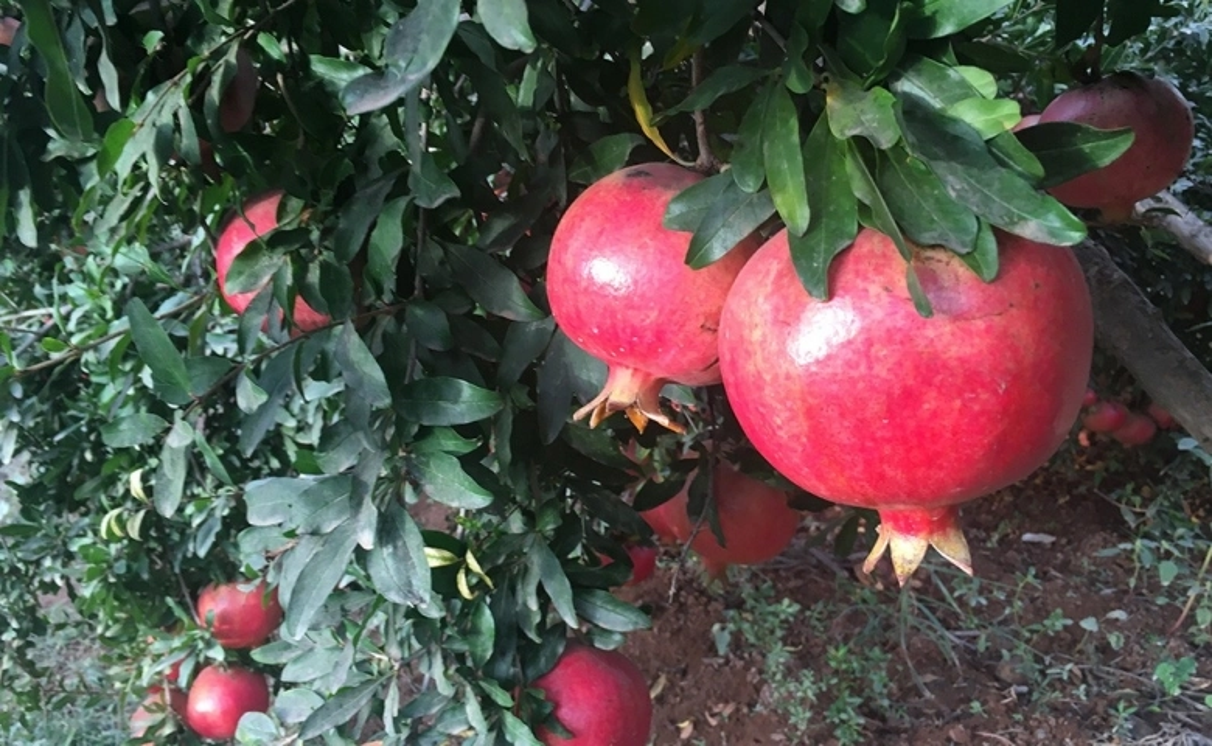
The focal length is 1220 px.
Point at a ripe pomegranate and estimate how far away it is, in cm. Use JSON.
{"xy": [909, 378], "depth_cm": 30.5}
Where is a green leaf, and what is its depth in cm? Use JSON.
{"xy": [984, 179], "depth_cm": 30.8}
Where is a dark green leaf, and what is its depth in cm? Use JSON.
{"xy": [824, 212], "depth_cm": 32.3}
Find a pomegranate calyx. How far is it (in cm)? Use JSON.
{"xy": [919, 540], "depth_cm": 34.7}
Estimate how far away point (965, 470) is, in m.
0.314
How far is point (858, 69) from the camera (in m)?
0.340
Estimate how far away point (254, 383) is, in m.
0.498
